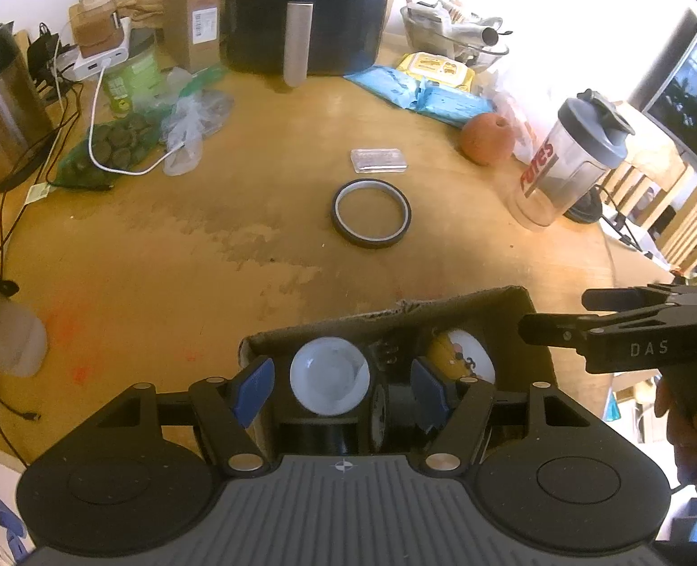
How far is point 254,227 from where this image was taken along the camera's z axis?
0.333 metres

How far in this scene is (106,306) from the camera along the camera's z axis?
0.271 metres

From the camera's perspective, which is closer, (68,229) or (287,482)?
(287,482)

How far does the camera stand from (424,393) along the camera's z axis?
0.123m

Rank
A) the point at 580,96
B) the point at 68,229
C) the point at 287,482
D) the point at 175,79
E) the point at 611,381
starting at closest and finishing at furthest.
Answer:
the point at 287,482
the point at 580,96
the point at 68,229
the point at 611,381
the point at 175,79

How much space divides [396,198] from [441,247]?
0.077 meters

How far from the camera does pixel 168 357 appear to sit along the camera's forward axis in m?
0.264

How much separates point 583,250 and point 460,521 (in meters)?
0.499

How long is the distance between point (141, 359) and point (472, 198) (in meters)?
0.418

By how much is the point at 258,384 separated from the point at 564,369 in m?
0.353

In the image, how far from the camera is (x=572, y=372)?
318mm

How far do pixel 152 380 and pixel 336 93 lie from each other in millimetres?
461

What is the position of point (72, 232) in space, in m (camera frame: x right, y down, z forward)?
(-0.330, -0.062, 0.295)

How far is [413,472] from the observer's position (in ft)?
0.182

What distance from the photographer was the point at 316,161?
0.385 meters

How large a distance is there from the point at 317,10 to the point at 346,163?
242 millimetres

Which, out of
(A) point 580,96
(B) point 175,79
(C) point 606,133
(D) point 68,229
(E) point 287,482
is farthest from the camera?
(B) point 175,79

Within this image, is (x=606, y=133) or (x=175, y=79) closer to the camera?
(x=606, y=133)

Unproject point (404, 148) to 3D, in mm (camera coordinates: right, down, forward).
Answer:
(75, -182, 420)

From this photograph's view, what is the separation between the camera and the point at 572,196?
0.324 meters

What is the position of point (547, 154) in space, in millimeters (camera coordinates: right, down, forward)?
(226, -147, 310)

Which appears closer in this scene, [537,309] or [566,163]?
[566,163]

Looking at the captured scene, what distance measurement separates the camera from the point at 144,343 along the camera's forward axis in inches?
10.41
